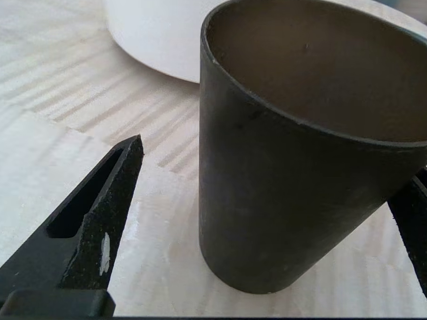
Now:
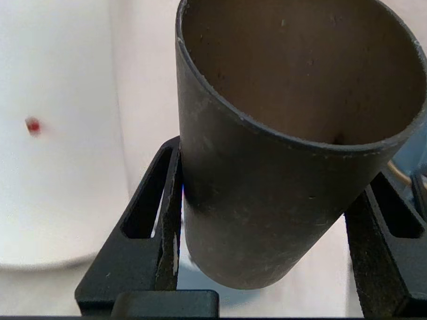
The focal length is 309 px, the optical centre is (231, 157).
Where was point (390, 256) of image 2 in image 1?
on the gripper
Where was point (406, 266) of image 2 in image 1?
on the gripper
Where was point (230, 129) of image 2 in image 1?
on the gripper
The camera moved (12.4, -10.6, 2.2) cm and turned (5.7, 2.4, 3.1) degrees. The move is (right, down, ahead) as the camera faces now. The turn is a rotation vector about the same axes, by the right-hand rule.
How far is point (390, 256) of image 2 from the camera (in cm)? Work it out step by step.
In image 1: it moves with the camera, so can't triangulate
Estimated depth ≈ 10.2 cm
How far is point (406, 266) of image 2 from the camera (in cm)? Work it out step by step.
In image 1: it moves with the camera, so can't triangulate
Estimated depth ≈ 9.7 cm
